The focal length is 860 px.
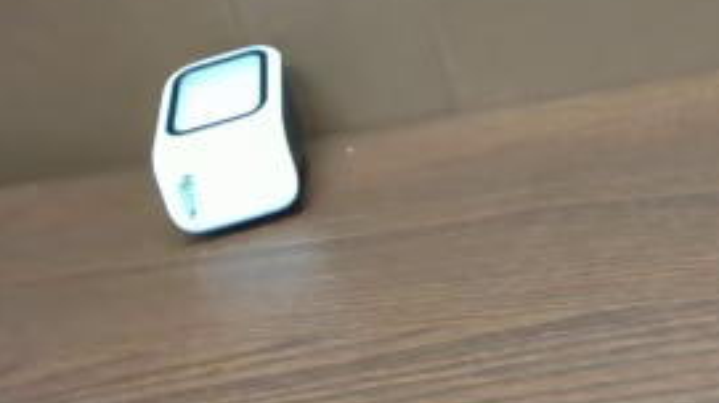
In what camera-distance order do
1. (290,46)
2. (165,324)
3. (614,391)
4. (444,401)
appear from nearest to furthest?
1. (614,391)
2. (444,401)
3. (165,324)
4. (290,46)

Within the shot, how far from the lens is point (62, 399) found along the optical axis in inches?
19.01

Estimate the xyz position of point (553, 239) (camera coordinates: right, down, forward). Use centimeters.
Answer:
(10.6, 2.1, 46.2)

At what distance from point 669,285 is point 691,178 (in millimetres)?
99

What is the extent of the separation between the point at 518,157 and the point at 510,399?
0.225 meters

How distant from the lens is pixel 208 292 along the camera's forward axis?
1.747 feet

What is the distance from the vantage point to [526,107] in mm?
623

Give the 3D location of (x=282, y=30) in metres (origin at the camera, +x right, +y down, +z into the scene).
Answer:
(-0.057, -0.132, 0.662)

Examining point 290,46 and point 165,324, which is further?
point 290,46

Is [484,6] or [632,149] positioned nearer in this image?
[632,149]

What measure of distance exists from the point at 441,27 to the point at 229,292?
0.809 ft

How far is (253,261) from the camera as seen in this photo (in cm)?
54.9

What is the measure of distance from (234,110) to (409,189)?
0.423ft

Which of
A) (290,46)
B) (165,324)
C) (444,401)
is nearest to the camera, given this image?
(444,401)

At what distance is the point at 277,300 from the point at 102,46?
33.2 centimetres

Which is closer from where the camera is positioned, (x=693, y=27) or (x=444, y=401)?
(x=444, y=401)

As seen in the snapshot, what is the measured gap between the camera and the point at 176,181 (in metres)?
0.576

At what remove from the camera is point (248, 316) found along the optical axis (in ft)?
1.621

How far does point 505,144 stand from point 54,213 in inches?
14.88

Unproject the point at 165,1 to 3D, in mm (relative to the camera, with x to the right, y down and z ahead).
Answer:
(-149, -157, 679)

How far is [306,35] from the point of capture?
65.9 centimetres

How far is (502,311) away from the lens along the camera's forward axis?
423 millimetres

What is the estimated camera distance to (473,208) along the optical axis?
52.1 centimetres
